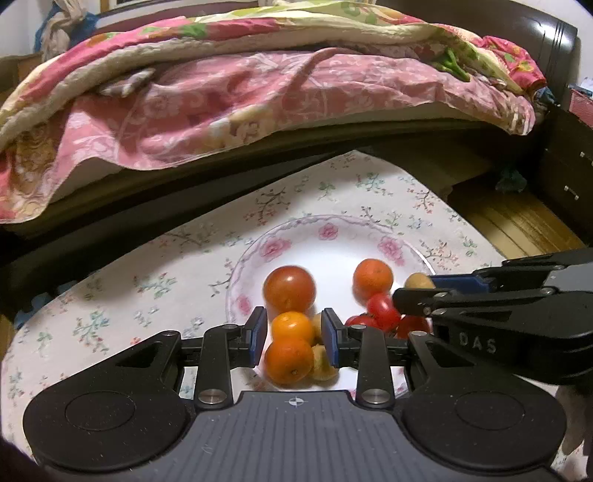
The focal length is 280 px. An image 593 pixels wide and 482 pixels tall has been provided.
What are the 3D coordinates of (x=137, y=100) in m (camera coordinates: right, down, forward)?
(-0.148, -0.142, 0.201)

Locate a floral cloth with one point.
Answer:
(141,289)

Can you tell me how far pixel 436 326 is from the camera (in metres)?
0.11

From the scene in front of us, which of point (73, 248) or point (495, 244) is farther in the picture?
point (495, 244)

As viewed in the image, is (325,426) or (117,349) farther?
(117,349)

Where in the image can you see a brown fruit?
(323, 368)

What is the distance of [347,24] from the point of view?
12.03 inches

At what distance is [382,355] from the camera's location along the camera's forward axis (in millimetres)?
80

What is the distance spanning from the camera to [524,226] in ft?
2.58

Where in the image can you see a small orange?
[288,362]

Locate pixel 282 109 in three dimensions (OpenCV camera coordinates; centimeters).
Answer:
(-1.4, -15.2, 27.0)

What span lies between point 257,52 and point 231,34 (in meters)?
0.04

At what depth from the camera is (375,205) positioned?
330 millimetres

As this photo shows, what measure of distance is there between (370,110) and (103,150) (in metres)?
0.31

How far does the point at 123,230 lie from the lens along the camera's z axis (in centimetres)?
25.5

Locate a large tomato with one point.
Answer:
(289,295)

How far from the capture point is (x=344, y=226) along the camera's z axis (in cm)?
26.8

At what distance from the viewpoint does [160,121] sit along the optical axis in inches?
8.61

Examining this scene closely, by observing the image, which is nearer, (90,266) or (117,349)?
(117,349)

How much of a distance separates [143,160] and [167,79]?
0.09 m

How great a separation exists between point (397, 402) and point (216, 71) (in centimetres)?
30.5

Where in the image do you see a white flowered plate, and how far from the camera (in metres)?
(335, 237), 0.270 metres

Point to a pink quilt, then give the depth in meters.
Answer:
[259, 100], 0.244 meters
